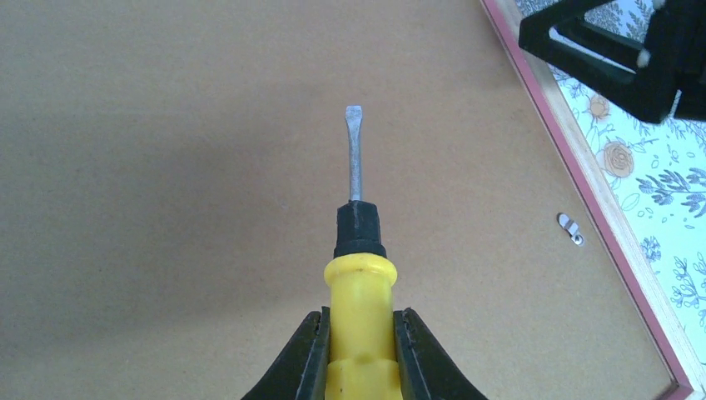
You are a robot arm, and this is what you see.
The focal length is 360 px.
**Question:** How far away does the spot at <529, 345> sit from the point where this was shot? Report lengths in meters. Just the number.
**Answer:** 0.20

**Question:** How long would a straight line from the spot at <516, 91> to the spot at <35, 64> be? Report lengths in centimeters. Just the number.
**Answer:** 26

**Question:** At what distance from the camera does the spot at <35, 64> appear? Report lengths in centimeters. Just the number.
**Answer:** 16

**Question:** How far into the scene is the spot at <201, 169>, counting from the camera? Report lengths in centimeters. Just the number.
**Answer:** 17

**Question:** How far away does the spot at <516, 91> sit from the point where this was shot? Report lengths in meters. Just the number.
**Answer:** 0.23

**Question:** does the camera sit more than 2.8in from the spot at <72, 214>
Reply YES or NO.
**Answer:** YES

